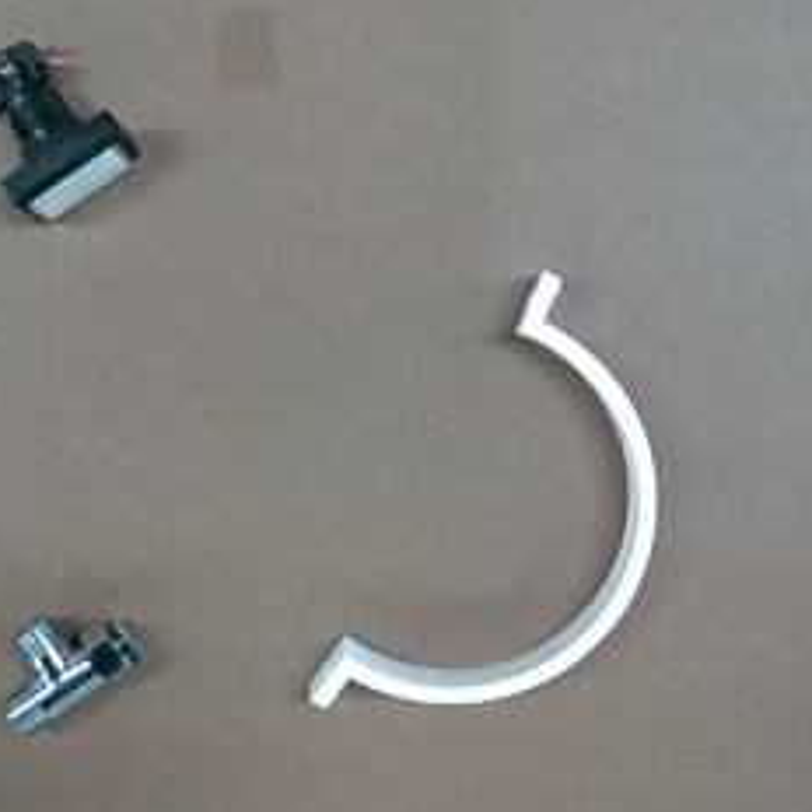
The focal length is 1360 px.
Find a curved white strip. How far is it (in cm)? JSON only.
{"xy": [351, 666], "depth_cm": 54.3}
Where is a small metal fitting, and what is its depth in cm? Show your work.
Location: (99, 652)
Opposite edges: (33, 624), (82, 697)
Size in the image = sqrt((82 - 33)**2 + (697 - 624)**2) = 88 px
Real size ~ 3.5 cm
Distance from the camera = focal length * real size / size in the image = 1360 * 3.5 / 88 = 54.1 cm
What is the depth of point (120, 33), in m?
0.53
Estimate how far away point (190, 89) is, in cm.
53.3
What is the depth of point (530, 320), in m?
0.53
